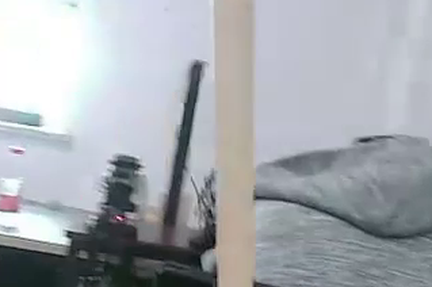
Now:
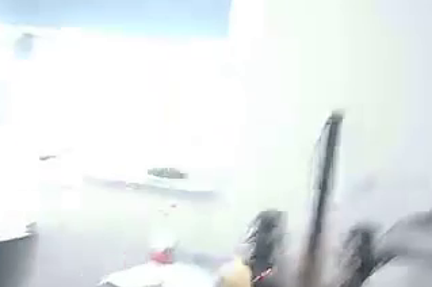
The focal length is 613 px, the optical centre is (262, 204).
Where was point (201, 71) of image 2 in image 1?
[50, 1]
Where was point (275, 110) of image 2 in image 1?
[134, 48]
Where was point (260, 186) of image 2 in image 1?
[119, 128]
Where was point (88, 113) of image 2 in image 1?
out of view
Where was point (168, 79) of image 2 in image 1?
[13, 8]
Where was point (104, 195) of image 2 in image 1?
out of view
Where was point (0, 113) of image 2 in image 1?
out of view
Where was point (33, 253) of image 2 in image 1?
out of view
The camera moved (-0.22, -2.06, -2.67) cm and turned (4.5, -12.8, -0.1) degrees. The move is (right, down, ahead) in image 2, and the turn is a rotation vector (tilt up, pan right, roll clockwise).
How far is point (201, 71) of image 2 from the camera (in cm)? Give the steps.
Match in image 1: (50, 1)
Lens distortion: small
With the camera's turn undone = (50, 1) rotated by (-4.5, 12.8, 0.1) degrees = (198, 62)
Shift in y = 62 − 71 = -9 px, too small to triangulate
Depth by eye ≈ 205.9 cm
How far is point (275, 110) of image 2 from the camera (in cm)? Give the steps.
Match in image 1: (134, 48)
Lens distortion: small
With the camera's turn undone = (134, 48) rotated by (-4.5, 12.8, 0.1) degrees = (274, 101)
Shift in y = 101 − 110 = -9 px, too small to triangulate
Depth by eye ≈ 201.1 cm
